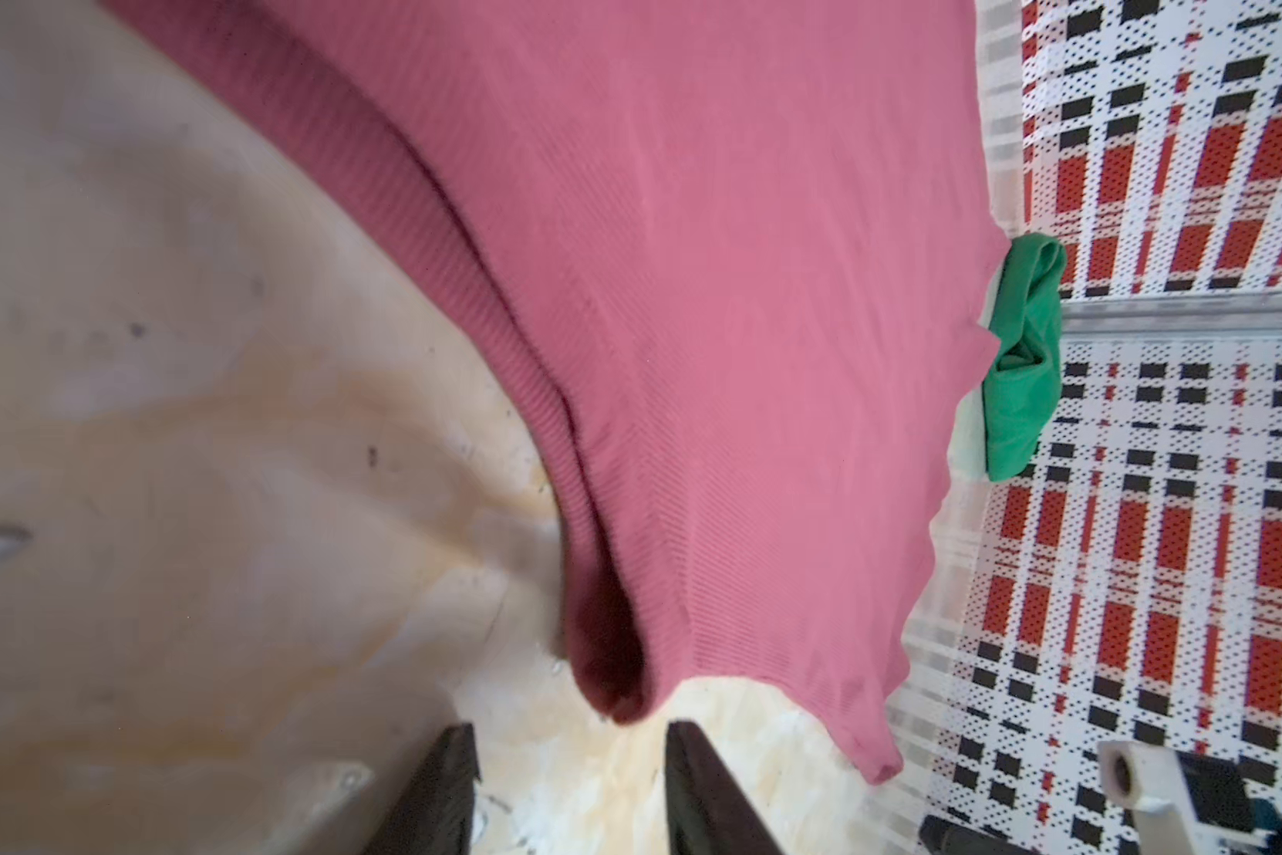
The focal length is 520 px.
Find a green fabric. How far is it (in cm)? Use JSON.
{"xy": [1018, 390], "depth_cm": 46.3}
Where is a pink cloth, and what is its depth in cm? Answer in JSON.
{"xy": [679, 194], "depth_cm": 11.4}
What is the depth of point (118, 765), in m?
0.06
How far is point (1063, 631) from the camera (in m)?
0.61
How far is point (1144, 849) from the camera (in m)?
0.28
